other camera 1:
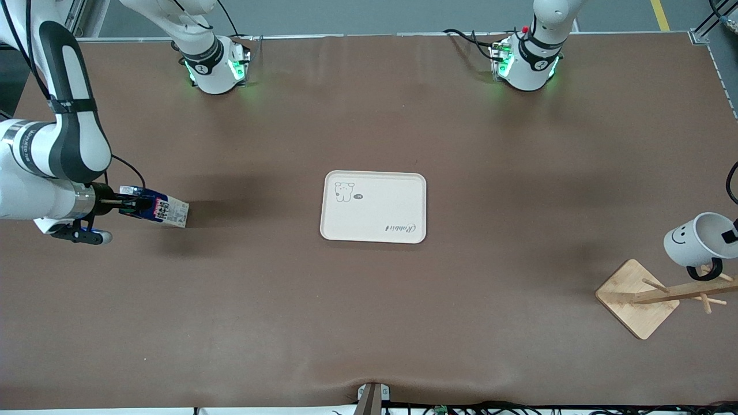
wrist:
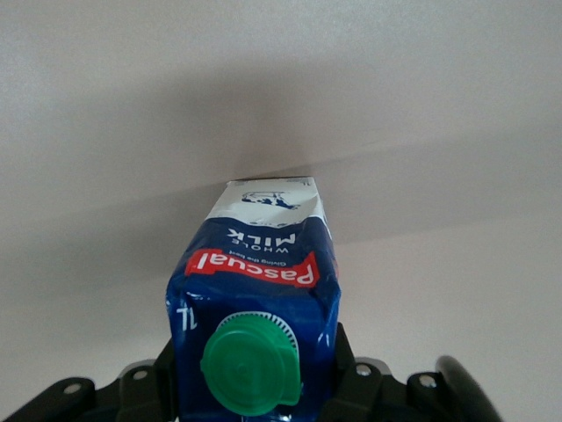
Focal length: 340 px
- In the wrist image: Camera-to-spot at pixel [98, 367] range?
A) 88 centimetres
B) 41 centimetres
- B)
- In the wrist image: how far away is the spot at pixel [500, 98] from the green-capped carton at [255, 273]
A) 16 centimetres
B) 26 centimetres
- B)
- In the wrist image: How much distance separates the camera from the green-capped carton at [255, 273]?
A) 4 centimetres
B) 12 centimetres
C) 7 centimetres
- B)
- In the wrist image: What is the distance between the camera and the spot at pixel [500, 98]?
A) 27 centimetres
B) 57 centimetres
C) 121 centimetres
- A)
